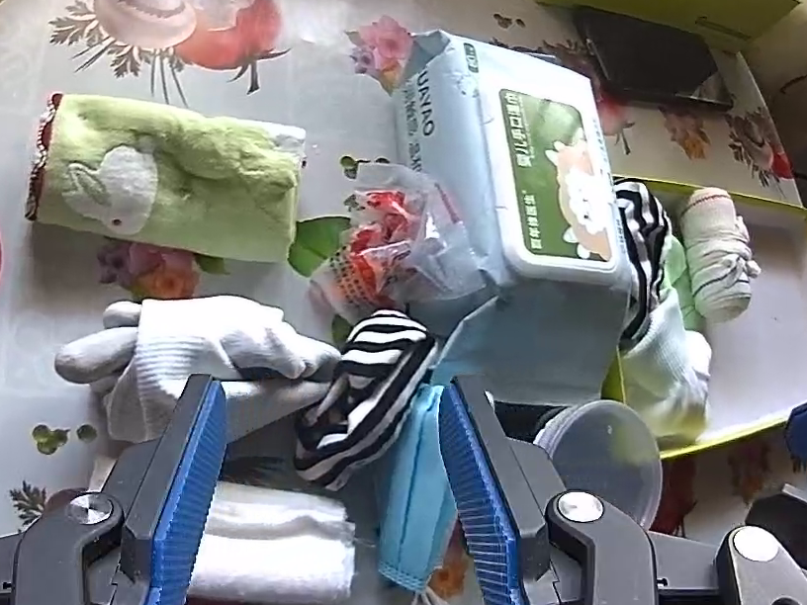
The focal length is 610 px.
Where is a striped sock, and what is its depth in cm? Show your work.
Location: (367, 400)
Endpoints: (308, 485), (414, 320)
Size in the image = √((414 - 308)² + (485 - 320)²) = 196 px
Actual size ≈ 7.7 cm
Distance = focal length × actual size / size in the image = 610 × 7.7 / 196 = 24.0 cm
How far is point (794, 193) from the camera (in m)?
0.43
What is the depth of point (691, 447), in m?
0.27
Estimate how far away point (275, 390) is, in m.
0.21
